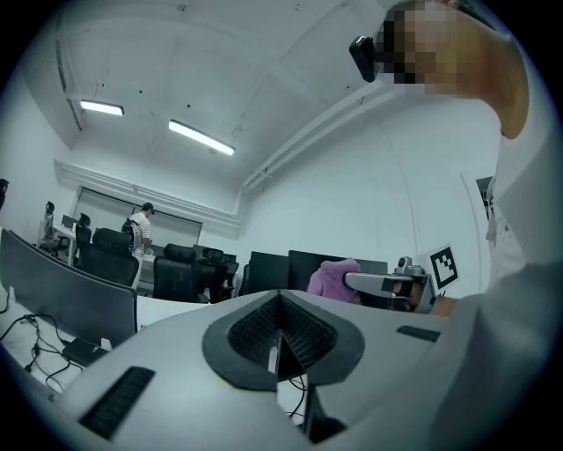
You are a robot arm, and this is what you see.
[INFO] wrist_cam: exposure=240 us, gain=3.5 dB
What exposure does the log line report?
240 us
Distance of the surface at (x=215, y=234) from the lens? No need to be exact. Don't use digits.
three hundred thirty-four centimetres
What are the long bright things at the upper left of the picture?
Ceiling lights
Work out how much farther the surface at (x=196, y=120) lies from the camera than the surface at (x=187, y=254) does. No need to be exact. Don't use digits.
sixty-six centimetres
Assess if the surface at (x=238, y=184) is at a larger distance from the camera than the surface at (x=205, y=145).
yes
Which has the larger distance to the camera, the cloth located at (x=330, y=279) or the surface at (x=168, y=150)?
the surface at (x=168, y=150)
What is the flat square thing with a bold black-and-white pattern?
A printed square marker
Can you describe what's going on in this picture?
This is a wide fisheye view of a white-walled office-like room with desks, monitors and dark chairs. One person stands close to the camera on one side, with their face pixelated, and another stands farther back among the chairs. A dark gripper-like device reaches into the view at the bottom centre.
